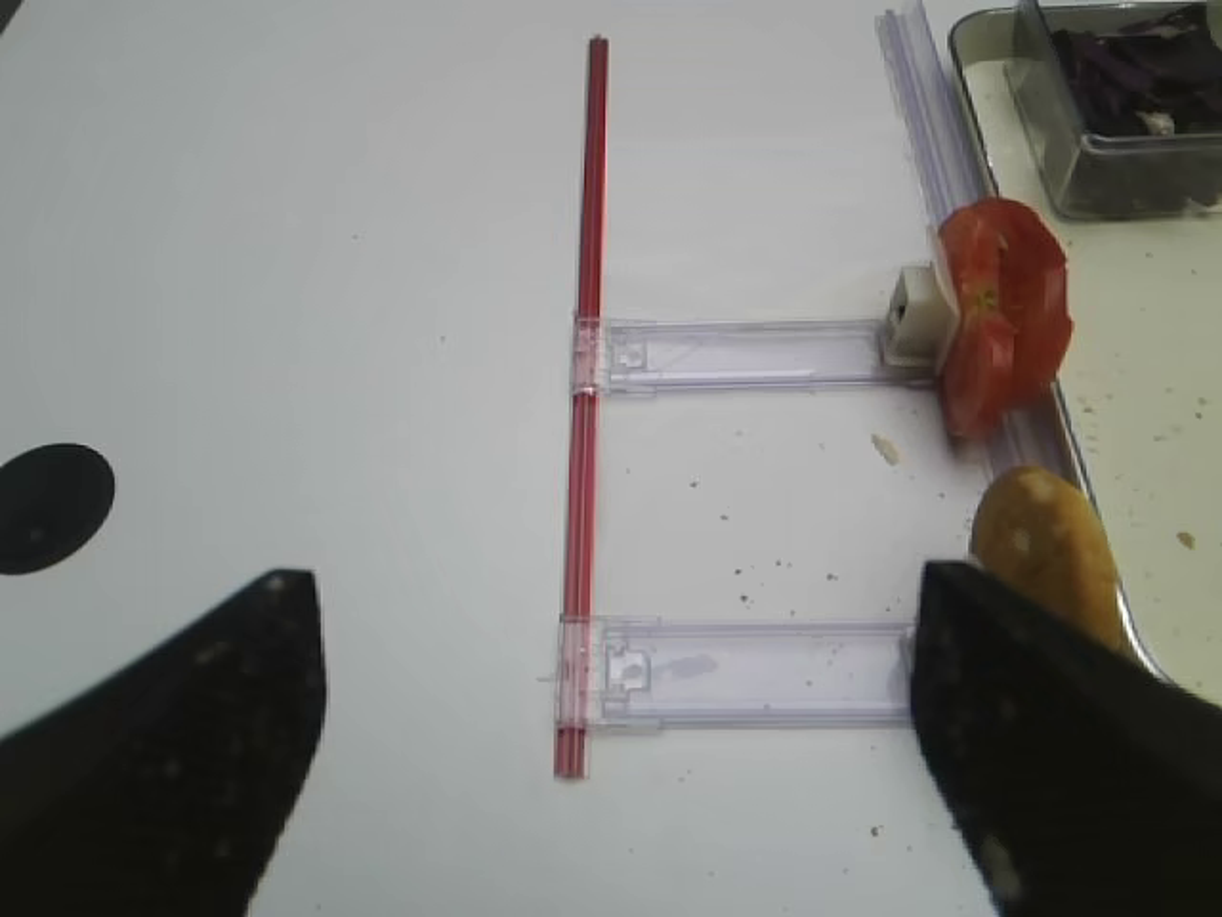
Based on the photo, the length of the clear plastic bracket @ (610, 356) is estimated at 13.3 centimetres.
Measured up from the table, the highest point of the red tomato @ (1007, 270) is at 6.5 centimetres.
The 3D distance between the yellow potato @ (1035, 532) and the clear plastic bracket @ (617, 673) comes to 14.7 centimetres.
